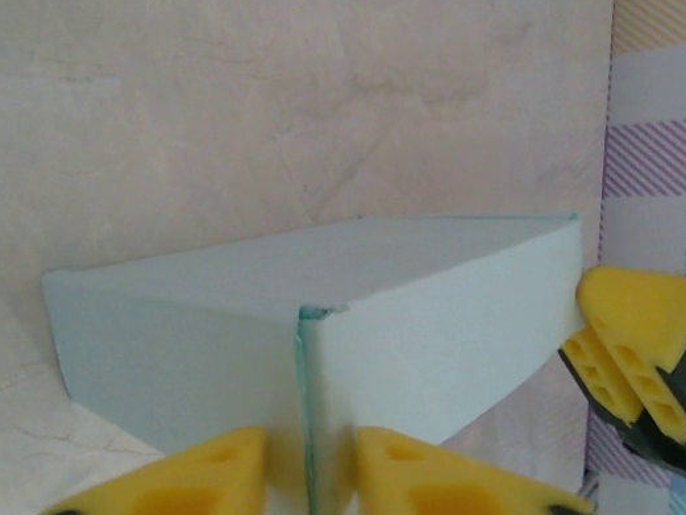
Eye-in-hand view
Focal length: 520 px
> Give me the difference in range between point x=142, y=258 and point x=220, y=265, the first being farther.
Close to 2.4 centimetres.
> Is the separation between point x=435, y=304 and the camera under 18 centimetres? True or false?
True
> I want to know how far point x=145, y=480 is from point x=630, y=311.
It comes to 17.0 centimetres.
> Point x=233, y=264 is how far from point x=171, y=137?
About 6.0 centimetres apart.
